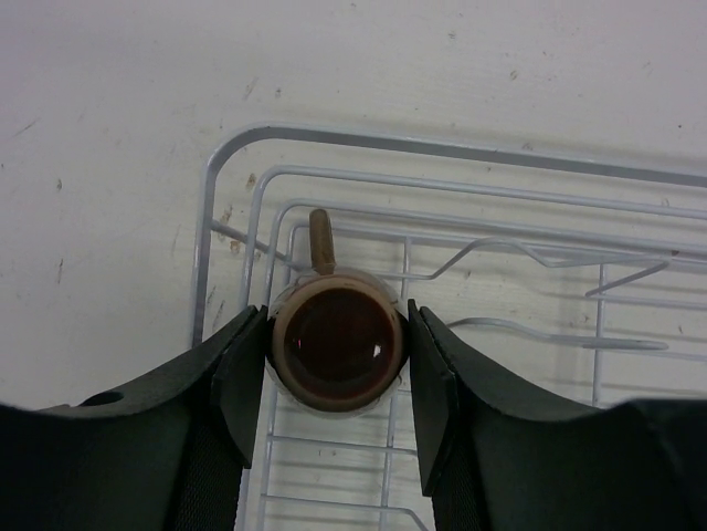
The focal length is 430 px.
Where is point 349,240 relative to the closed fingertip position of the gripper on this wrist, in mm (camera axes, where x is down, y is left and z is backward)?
(-41, -2, -101)

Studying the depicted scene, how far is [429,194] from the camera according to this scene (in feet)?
0.833

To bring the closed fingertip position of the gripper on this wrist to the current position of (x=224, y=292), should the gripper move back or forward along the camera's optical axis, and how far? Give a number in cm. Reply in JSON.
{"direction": "forward", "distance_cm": 9.4}

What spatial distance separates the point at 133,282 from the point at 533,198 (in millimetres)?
233

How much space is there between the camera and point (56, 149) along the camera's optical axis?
0.793 ft

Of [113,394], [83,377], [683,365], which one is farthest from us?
[683,365]

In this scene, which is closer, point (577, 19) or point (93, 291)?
point (93, 291)

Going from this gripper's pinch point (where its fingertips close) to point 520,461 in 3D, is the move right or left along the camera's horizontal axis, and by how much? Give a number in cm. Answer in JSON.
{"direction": "right", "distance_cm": 2.7}

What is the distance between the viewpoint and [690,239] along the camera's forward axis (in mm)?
261

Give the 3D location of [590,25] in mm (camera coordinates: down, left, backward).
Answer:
(-153, -145, -268)

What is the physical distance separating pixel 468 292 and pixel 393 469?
0.357 feet

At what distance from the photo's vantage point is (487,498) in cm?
6.5

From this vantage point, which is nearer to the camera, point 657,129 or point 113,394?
point 113,394

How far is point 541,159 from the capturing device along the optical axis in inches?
5.46

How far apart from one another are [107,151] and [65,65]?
0.056m

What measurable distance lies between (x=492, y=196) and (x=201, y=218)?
0.179m

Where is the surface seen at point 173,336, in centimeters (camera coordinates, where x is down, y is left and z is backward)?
(3.8, 10.4, -23.9)

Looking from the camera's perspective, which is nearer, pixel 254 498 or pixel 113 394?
pixel 113 394

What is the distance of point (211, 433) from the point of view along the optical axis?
9.6 cm

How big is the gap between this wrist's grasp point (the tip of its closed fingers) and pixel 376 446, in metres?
0.121

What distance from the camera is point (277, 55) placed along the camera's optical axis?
254 millimetres

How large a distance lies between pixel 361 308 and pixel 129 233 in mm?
170

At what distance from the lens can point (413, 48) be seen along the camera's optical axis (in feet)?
0.851

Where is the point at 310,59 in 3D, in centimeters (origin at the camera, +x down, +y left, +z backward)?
(-12.5, 2.9, -25.5)

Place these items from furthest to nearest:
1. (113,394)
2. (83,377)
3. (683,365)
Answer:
(683,365), (83,377), (113,394)

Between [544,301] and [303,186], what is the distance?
0.513 ft

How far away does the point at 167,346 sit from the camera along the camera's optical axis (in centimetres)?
23.8
